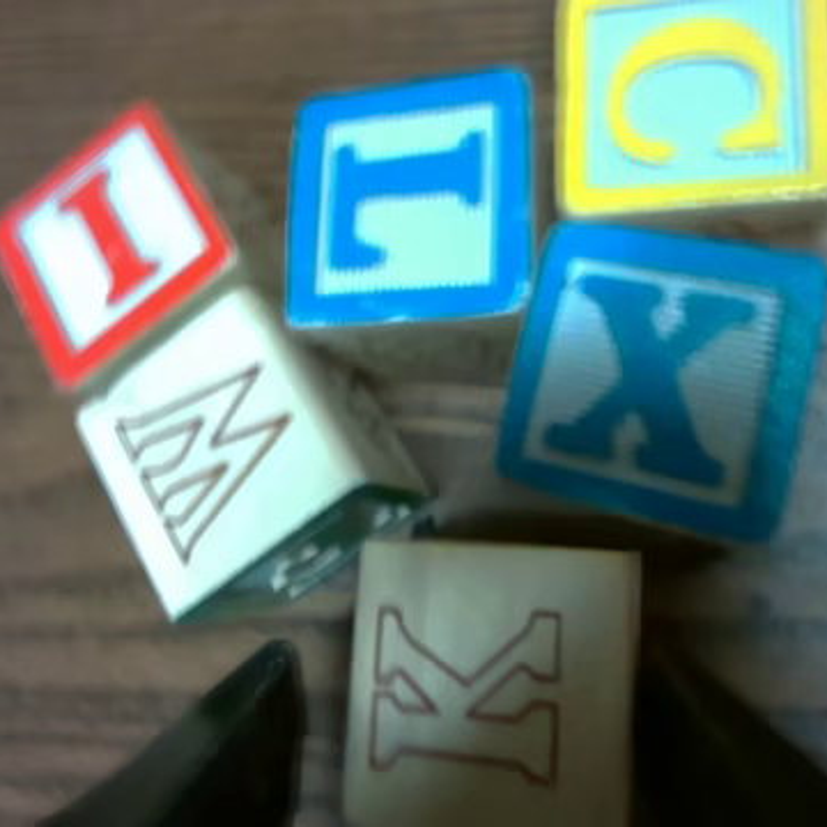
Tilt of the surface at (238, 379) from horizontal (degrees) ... 1
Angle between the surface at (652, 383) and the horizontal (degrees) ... 1
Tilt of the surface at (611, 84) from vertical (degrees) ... 89
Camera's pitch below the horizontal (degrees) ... 69
